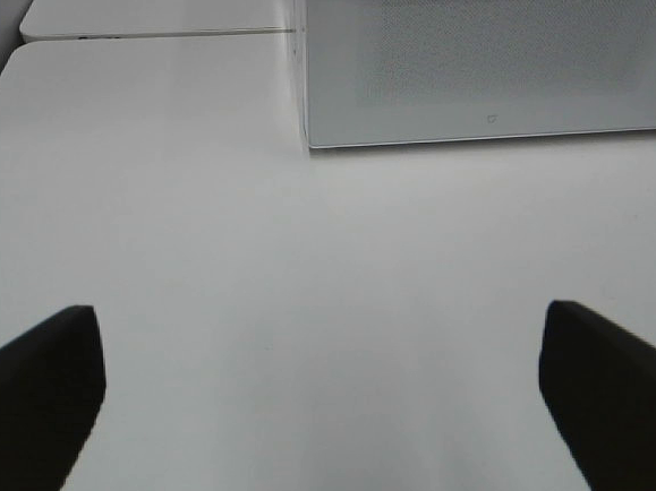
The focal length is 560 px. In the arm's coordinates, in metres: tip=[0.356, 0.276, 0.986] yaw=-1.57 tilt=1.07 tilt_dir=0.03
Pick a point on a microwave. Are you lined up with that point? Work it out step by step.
Microwave: at (497, 44)
Going straight down, the gripper lands: below the picture
Offset right in the picture ≈ 0.118 m
Offset up in the picture ≈ 0.286 m
Picture right, in the arm's axes = (cos(yaw), sin(yaw)) = (cos(-1.57), sin(-1.57)) = (0.001, -1.000)
Picture up, in the arm's axes = (-sin(yaw), cos(yaw)) = (1.000, 0.001)
Move = offset right · picture right + offset up · picture up = 0.118 · (0.001, -1.000) + 0.286 · (1.000, 0.001) = (0.286, -0.118) m
New position = tip + move = (0.356, 0.276) + (0.286, -0.118) = (0.642, 0.158) m
Distance to move = √(0.286² + (-0.118)²) = 0.309 m
Lined up (within 0.02 m)? 0.309 ≥ 0.02, so no
